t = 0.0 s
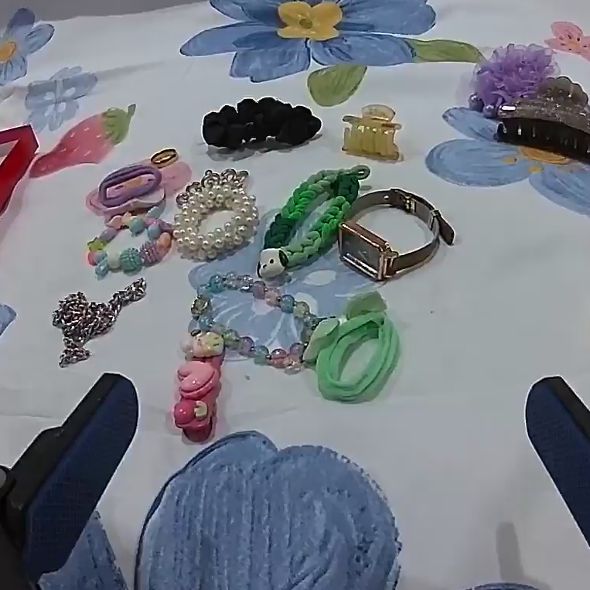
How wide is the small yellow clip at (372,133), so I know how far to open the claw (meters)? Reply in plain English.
To grasp the small yellow clip at (372,133), the gripper must open about 0.038 meters.
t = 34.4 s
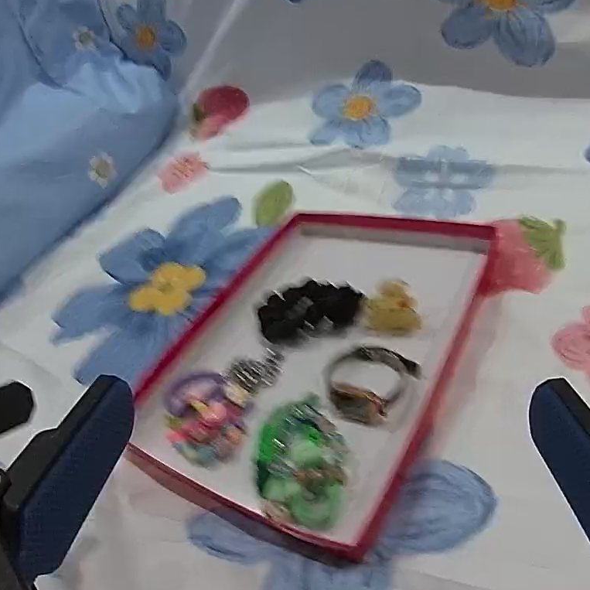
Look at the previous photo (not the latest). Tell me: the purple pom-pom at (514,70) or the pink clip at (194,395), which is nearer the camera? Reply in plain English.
From the camera's viewpoint, the closer of the purple pom-pom at (514,70) and the pink clip at (194,395) is the pink clip.
